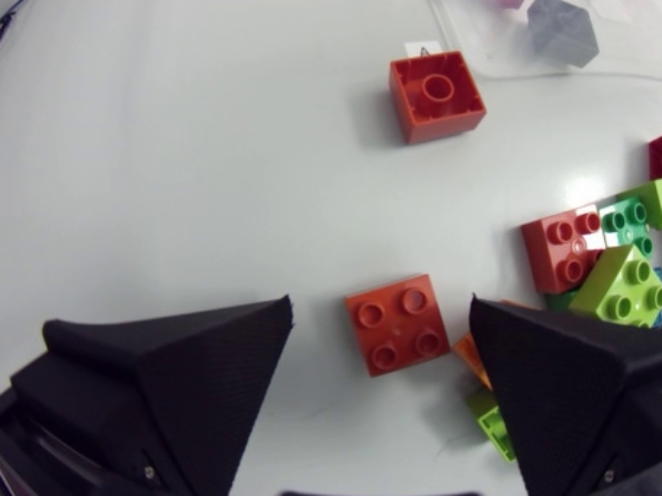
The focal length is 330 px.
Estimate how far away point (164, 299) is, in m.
0.130
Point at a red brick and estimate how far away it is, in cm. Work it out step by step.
Location: (397, 325)
Edges: (356, 337), (438, 313)
Span in the image = √((438 − 356)² + (337 − 313)²) = 85 px
Real span ≈ 3.0 cm
Depth = focal length × real span / span in the image = 330 × 3.0 / 85 = 11.6 cm
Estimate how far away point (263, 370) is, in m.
0.085
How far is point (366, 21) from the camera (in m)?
0.151
